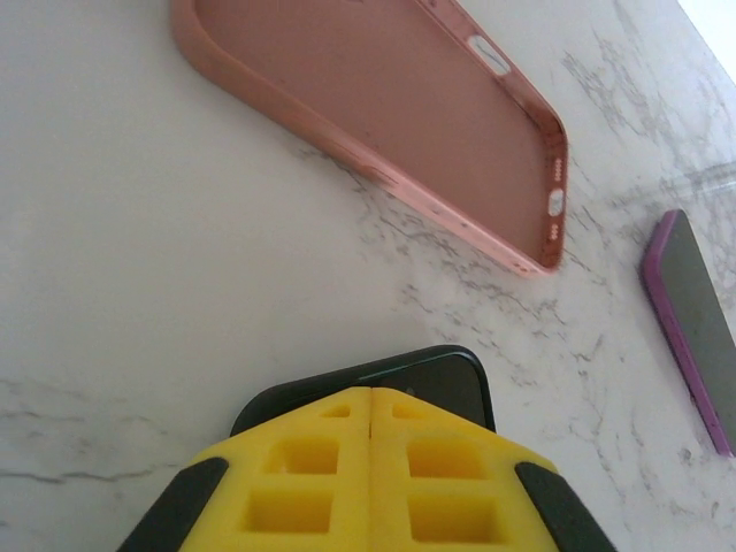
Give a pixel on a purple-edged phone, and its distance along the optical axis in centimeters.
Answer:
[692,328], 25.0 centimeters

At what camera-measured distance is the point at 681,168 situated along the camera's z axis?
0.317m

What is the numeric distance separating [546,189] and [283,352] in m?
0.137

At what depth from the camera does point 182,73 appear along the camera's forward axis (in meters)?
0.100

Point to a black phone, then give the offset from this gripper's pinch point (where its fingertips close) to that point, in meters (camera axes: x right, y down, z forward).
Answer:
(443, 373), offset (0.020, -0.003, 0.028)

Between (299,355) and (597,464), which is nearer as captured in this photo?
(299,355)

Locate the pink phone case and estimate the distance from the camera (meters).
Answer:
[380,109], 0.134 meters

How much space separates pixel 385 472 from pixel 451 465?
0.053 feet

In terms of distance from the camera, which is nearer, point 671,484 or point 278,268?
point 278,268

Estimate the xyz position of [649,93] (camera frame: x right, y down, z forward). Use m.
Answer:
(0.190, -0.121, 0.299)

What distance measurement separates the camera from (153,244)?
0.090 metres

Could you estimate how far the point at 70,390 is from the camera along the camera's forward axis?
0.256 ft

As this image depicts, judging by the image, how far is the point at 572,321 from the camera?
7.39 inches

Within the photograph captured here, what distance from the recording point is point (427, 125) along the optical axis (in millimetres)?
146

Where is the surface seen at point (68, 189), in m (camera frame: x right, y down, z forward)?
(-0.055, -0.016, 0.083)

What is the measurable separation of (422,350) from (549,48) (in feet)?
0.576

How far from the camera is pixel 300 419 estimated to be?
76mm

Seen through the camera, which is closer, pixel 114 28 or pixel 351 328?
pixel 114 28

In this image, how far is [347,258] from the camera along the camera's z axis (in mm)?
120

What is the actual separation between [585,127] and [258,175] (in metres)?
0.189
